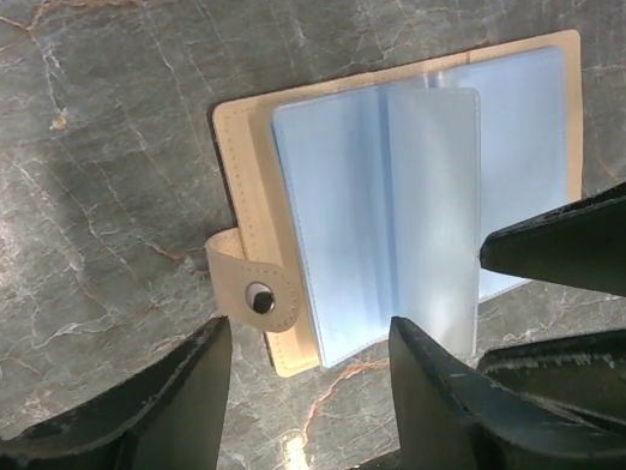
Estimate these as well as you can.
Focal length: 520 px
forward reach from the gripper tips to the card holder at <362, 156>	6.9 cm
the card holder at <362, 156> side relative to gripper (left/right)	right
